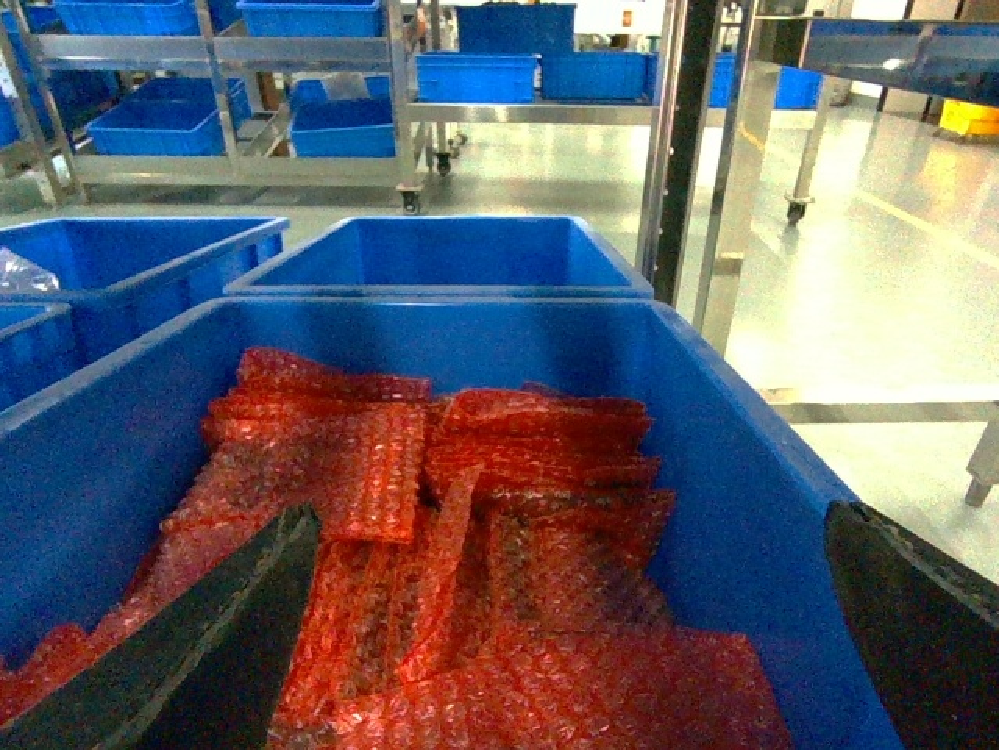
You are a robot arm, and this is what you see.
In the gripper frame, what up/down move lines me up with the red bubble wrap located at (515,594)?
The up/down move of the end effector in its own frame that lines it up with the red bubble wrap located at (515,594) is 0.174 meters down.
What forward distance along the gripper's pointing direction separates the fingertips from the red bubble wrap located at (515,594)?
The red bubble wrap located at (515,594) is 0.142 meters ahead.
